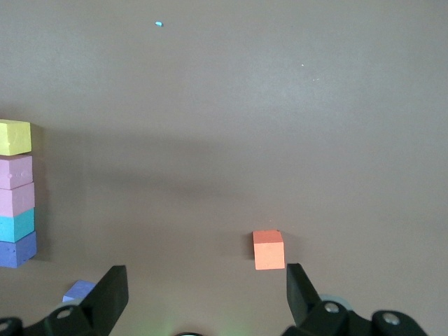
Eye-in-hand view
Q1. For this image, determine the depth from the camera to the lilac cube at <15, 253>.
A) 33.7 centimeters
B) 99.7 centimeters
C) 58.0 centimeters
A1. C)

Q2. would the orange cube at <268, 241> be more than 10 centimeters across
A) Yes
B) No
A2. B)

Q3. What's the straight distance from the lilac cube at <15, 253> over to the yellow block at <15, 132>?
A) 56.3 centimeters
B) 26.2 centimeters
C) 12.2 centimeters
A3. B)

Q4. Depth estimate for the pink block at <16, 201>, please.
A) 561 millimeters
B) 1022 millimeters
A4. A)

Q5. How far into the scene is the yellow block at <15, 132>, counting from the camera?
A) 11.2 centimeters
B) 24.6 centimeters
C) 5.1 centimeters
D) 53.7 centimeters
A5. D)

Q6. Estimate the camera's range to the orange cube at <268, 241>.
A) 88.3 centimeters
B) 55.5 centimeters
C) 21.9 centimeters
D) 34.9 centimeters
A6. B)

